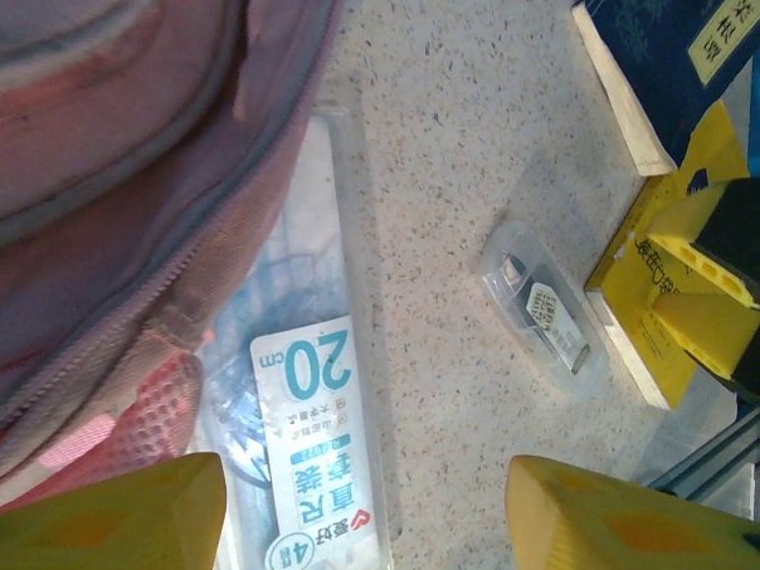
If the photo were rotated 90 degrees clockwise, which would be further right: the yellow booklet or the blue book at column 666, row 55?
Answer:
the blue book
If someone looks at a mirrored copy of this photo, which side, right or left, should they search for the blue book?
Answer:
left
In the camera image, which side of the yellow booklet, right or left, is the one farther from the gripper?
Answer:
right
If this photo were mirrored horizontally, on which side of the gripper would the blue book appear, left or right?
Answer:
left
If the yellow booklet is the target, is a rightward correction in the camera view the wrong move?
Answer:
no
